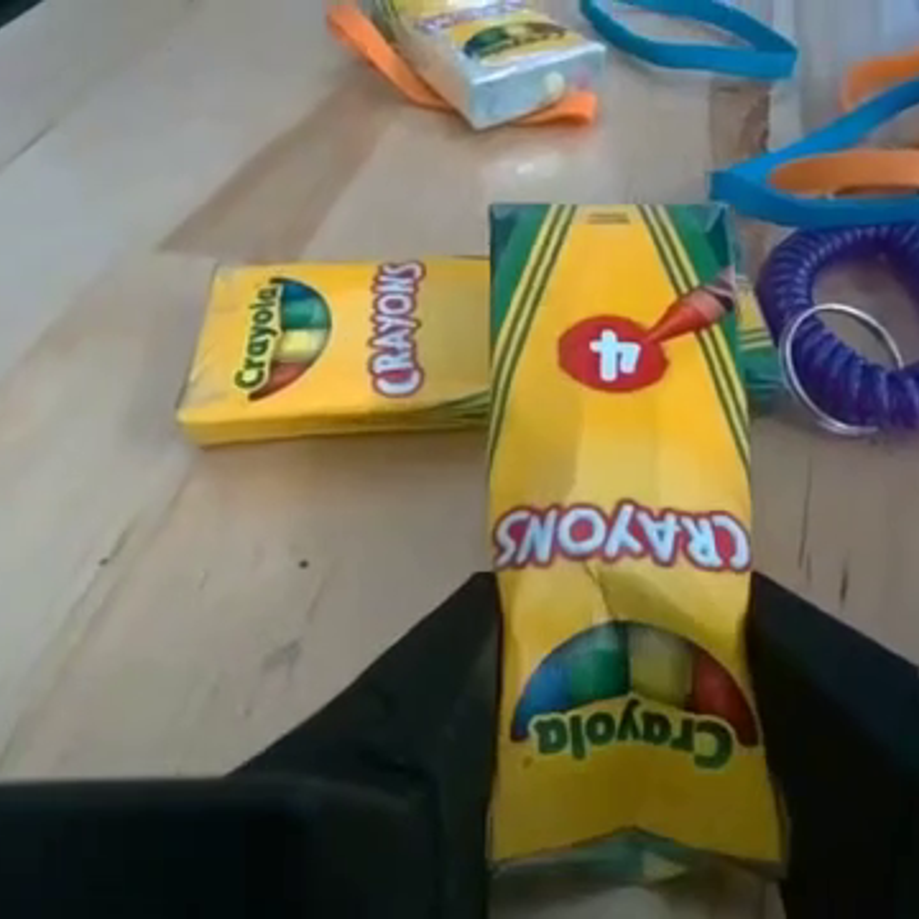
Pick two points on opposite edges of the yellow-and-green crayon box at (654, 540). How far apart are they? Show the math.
True span: about 3.0 cm
Edges: (494, 541), (749, 540)
Span in pixels = sqrt((749 - 494)^2 + (541 - 540)^2) = 255 px
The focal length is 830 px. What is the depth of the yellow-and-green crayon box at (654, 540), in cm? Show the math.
Depth = focal length * true span / span in pixels = 830 * 3.0 / 255 = 9.8 cm
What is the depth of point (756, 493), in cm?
13.2
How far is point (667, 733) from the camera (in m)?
0.09
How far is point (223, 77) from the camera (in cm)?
20.5
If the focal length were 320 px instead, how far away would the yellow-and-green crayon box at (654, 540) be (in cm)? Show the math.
Depth = focal length * true span / span in pixels = 320 * 3.0 / 255 = 3.8 cm
